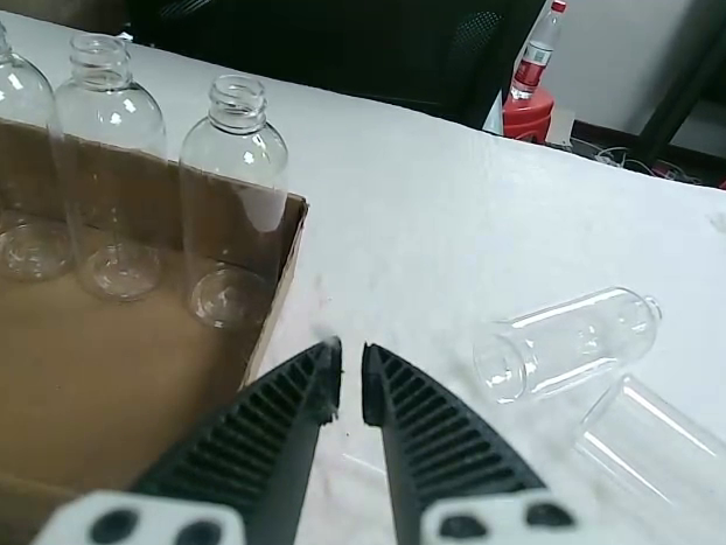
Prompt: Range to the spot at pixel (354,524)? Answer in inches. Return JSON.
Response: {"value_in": 8.1}

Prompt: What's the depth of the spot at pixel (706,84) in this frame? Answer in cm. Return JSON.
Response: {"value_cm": 198.8}

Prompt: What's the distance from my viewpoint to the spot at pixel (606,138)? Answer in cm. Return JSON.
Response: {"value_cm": 227.1}

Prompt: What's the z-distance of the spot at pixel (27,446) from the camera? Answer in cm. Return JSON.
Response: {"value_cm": 19.2}

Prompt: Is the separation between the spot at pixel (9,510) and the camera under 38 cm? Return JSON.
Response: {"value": true}

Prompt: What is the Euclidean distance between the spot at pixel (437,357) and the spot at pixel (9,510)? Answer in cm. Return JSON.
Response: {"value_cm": 18.0}

